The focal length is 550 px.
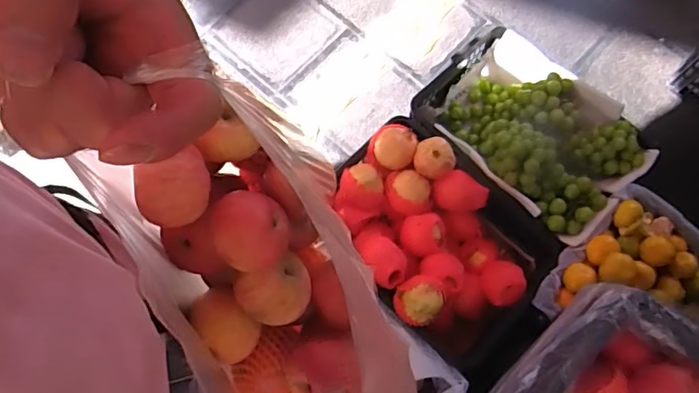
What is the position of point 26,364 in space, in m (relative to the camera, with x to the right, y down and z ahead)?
(-0.154, 0.080, 0.261)

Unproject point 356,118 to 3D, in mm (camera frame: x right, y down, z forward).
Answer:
(21, -224, 1563)

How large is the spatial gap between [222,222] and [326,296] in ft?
0.444

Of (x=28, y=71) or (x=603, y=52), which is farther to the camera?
(x=603, y=52)

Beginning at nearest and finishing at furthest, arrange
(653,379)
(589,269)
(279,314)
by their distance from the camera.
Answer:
(279,314)
(653,379)
(589,269)

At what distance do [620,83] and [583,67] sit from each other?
116 mm

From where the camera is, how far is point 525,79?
4.423 feet

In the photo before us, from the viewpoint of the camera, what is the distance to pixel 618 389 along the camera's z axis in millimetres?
735

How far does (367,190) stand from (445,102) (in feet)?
1.120

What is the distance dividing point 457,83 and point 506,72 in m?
0.122

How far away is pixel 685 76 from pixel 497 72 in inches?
22.32

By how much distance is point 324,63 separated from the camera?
5.258 feet

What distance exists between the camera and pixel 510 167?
1.150 meters

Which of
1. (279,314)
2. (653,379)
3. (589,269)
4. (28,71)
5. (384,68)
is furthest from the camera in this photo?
(384,68)

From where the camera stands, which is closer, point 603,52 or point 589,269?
point 589,269

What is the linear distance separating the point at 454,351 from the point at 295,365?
0.720 metres

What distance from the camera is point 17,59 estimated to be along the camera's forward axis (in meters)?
0.160

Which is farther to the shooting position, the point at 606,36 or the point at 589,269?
the point at 606,36

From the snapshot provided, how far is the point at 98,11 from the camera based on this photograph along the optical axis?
7.13 inches

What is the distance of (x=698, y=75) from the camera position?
4.829 feet

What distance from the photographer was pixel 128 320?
361 millimetres

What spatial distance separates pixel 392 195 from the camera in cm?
118.5

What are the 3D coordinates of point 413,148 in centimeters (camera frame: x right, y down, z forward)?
(14.0, -10.4, 118.9)
